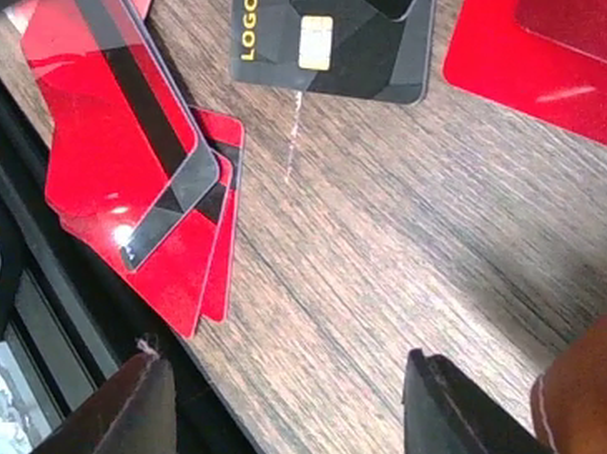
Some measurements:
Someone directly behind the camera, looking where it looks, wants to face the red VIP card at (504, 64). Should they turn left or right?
right

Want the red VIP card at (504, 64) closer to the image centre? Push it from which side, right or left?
right

